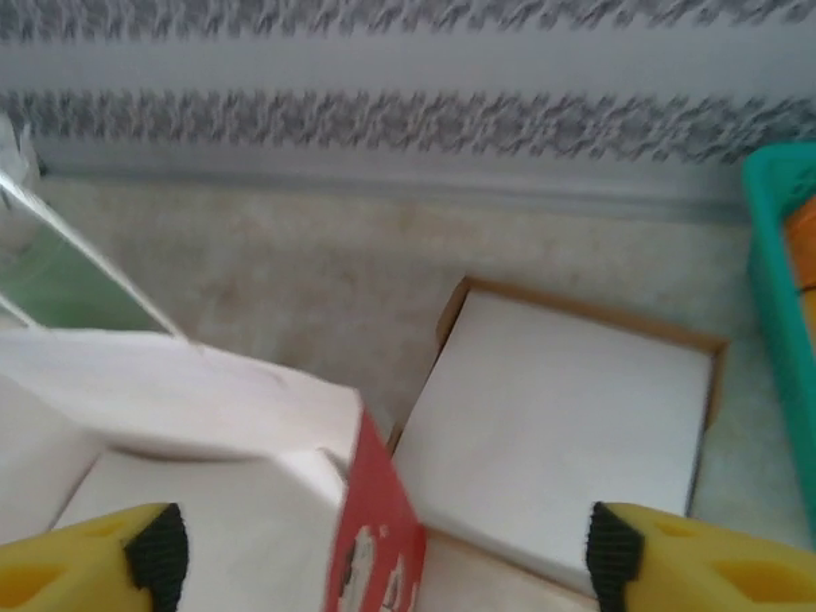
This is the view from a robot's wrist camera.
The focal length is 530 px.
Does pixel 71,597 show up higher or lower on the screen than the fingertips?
Lower
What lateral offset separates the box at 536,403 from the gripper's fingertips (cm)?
Right 11.8 centimetres
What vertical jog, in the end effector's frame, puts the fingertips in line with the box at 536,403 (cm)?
Down 15.8 centimetres
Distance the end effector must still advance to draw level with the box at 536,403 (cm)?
27.5 centimetres
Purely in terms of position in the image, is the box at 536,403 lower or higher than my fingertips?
Higher
